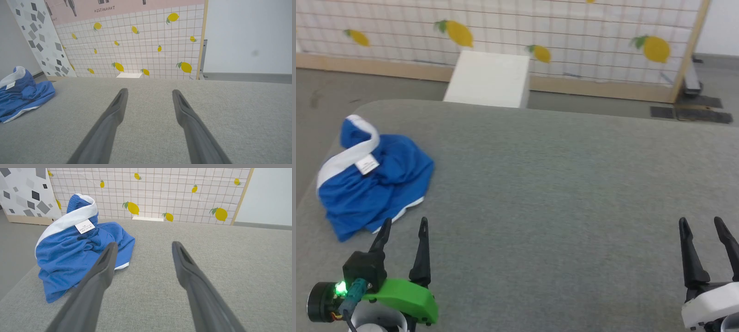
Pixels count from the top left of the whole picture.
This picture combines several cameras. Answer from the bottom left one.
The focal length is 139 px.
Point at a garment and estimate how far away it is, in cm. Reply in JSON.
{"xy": [77, 252], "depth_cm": 23.2}
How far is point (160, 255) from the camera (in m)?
0.301
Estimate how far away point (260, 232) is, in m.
0.402
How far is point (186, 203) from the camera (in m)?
0.889
